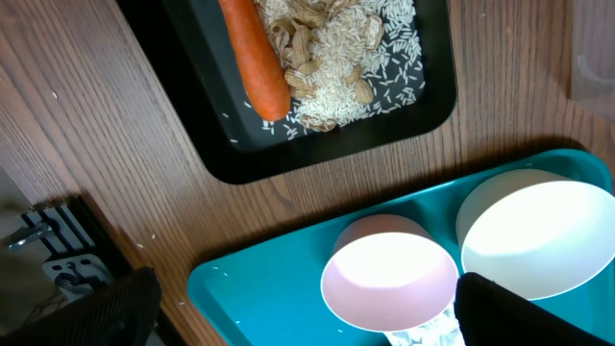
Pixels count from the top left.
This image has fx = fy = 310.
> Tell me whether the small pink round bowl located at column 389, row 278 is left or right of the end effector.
right
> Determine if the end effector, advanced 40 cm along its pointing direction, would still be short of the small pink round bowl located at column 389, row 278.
no
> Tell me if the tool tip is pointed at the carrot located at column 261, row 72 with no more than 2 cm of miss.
no
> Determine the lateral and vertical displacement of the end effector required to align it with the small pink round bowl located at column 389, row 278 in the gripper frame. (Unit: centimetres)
8.5 cm to the right and 16.8 cm down
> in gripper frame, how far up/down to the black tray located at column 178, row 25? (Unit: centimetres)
7.0 cm up
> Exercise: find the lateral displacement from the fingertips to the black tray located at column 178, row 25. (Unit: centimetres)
9.5 cm to the left
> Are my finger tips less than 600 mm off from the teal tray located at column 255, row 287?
yes
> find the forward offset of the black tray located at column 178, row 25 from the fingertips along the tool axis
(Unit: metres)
approx. 0.180 m
